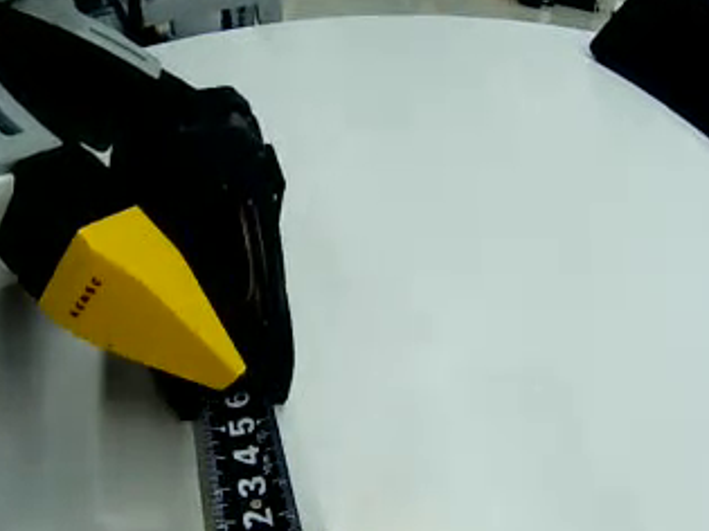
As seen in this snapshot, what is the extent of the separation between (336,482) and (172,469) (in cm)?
5.1

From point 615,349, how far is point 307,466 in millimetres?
131

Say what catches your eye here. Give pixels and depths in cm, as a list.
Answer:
- blade (244, 471): 11.8 cm

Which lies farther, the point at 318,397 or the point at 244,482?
the point at 318,397

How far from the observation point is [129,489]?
123 millimetres

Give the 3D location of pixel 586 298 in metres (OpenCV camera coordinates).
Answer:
(0.102, 0.011, 0.192)

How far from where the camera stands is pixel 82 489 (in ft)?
0.396

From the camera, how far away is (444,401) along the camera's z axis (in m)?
0.154

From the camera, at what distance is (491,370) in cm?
16.3

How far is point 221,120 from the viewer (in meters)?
0.120

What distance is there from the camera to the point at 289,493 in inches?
4.53

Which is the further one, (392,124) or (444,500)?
(392,124)

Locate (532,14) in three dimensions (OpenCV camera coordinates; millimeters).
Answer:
(1539, -2047, 3344)

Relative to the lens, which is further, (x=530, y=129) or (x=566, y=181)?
(x=530, y=129)

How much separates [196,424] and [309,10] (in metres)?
3.409

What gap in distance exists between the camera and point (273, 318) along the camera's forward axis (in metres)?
0.129

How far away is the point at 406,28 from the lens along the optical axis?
0.453 metres

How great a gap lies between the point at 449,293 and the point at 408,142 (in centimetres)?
11.7
